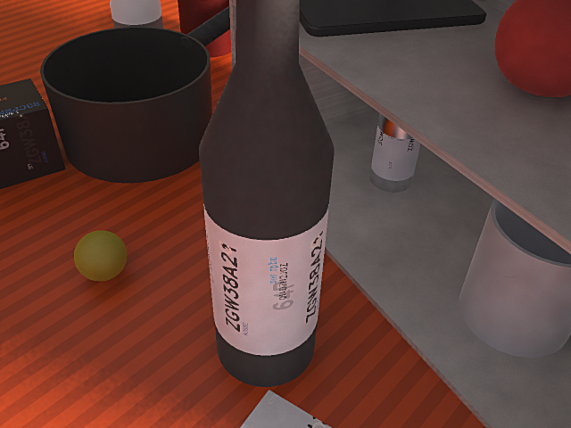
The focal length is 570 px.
[request] Does the camera see the pot at (130, 76) from a shorter distance than the ball at (100, 255)?
[reply] nope
[request] The point at (180, 119) or the point at (379, 415): which one is nearer the camera?
[reply] the point at (379, 415)
[request] Estimate depth: the point at (445, 232). (Unit: centimeters) Round it. Say it as you would aloud.
[reply] fifty-four centimetres
